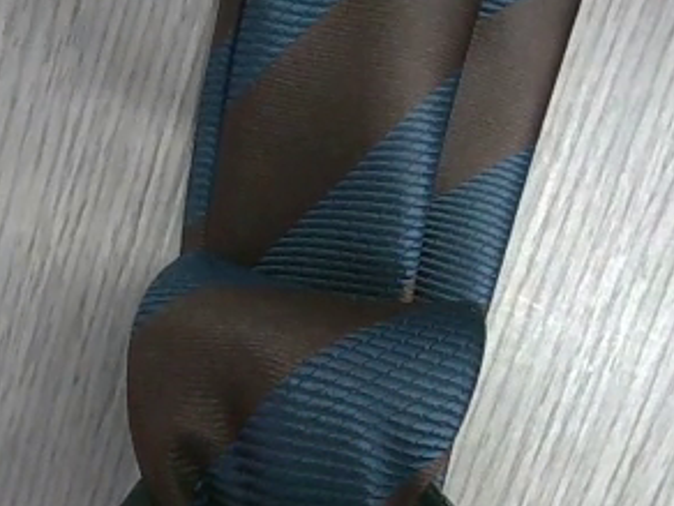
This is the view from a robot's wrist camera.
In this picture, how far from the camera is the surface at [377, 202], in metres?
0.143 metres
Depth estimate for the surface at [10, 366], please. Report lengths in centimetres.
15.3 centimetres
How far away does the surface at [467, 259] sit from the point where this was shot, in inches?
5.8 inches
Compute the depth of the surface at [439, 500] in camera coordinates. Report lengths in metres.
0.119 metres
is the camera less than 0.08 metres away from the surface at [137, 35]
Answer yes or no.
No
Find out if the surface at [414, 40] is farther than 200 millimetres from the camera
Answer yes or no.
No
